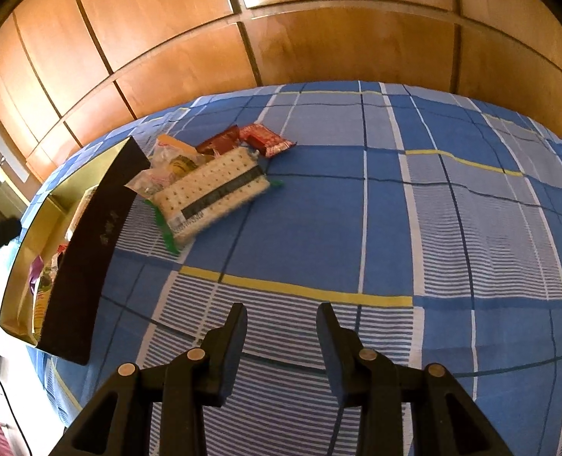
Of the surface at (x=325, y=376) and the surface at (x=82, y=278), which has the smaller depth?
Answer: surface at (x=325, y=376)
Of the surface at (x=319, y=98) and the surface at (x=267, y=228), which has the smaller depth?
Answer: surface at (x=267, y=228)
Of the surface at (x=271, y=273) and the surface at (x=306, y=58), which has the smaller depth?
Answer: surface at (x=271, y=273)
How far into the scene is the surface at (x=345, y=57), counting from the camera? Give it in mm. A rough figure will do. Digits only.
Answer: 337
